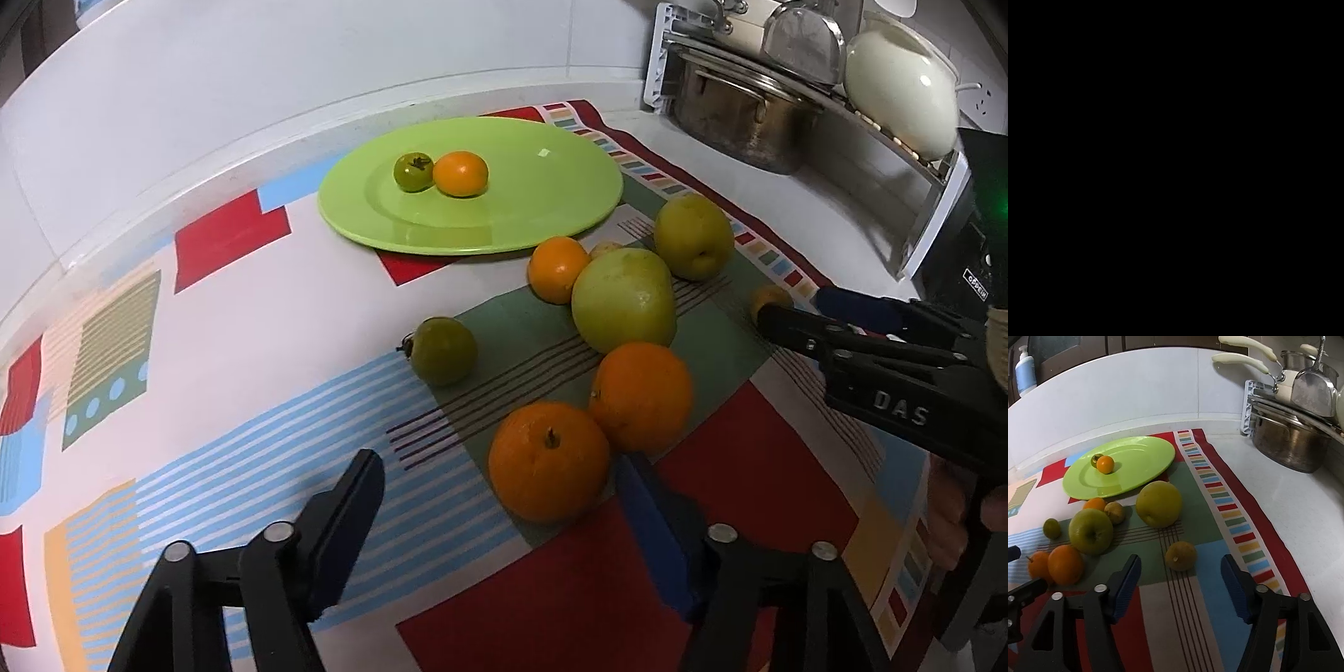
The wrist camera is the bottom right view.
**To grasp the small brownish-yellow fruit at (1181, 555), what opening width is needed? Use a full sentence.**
Side to side, the width of the small brownish-yellow fruit at (1181, 555) is about 2.8 centimeters.

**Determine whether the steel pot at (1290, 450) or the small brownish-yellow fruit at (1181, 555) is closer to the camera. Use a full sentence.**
Comparing the steel pot at (1290, 450) and the small brownish-yellow fruit at (1181, 555), the smaller distance from the camera belongs to the small brownish-yellow fruit.

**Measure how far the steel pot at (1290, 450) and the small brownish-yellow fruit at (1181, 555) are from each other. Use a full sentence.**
Taking depth into account, the steel pot at (1290, 450) and the small brownish-yellow fruit at (1181, 555) are 30.2 centimeters apart.

